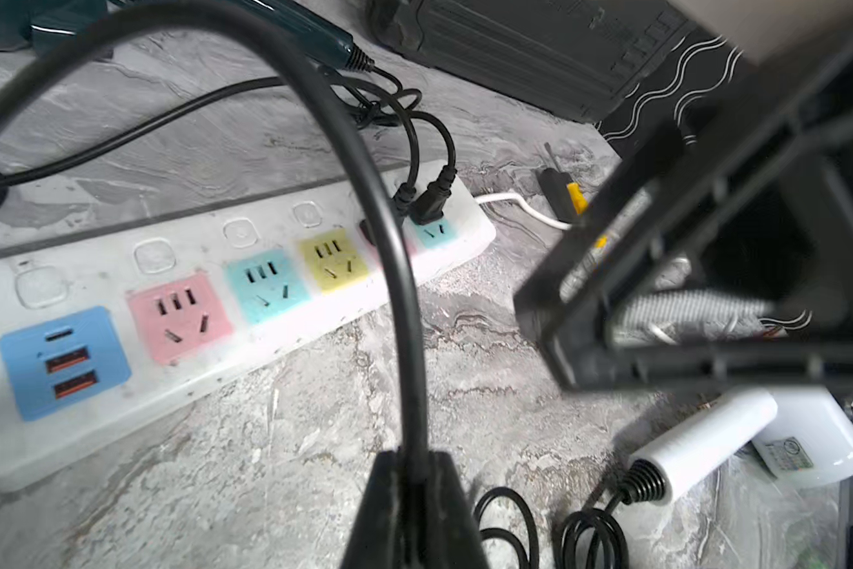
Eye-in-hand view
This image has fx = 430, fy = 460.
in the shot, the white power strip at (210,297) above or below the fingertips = Above.
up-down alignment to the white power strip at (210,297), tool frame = 3 centimeters down.
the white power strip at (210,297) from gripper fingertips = 15 centimeters.
